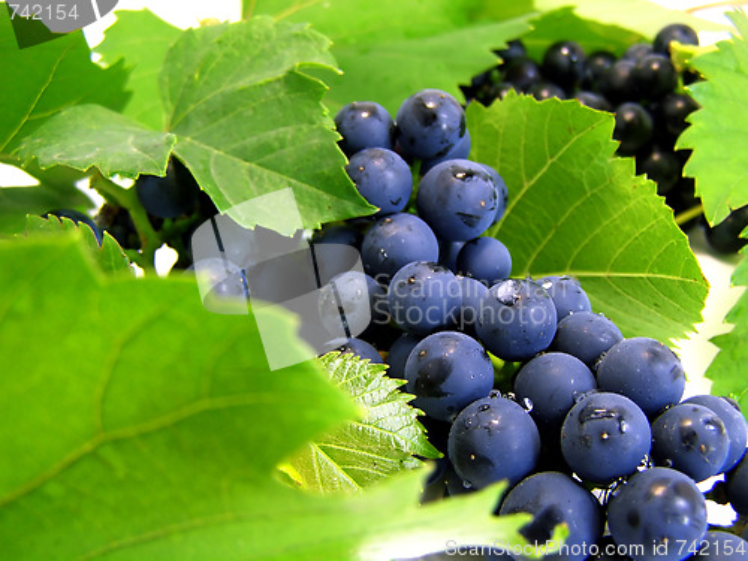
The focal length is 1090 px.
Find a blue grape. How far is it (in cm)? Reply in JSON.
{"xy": [492, 442], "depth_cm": 16.6}
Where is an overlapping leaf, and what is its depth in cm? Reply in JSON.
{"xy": [587, 214], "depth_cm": 22.0}
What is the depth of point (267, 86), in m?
0.204
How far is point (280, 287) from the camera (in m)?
0.200
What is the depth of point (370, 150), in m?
0.199
